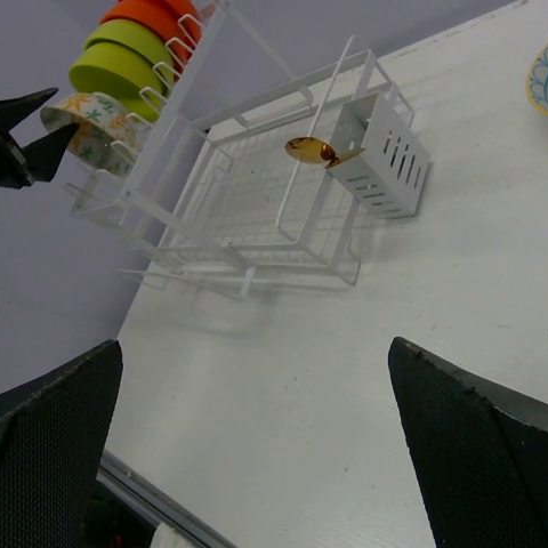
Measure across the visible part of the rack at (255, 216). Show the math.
True span ≈ 38.2 cm
Edge pixels: (193, 283), (275, 52)
Apparent span = √((275 − 193)² + (283 − 52)²) = 245 px
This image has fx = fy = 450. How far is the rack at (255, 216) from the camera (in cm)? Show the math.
Distance from the camera = focal length × true span / apparent span = 450 × 38.2 / 245 = 70.2 cm
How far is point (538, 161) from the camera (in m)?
0.433
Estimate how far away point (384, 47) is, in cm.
69.4
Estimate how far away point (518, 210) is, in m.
0.424
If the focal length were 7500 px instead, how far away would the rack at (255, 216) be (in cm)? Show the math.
Distance from the camera = focal length × true span / apparent span = 7500 × 38.2 / 245 = 1169.4 cm
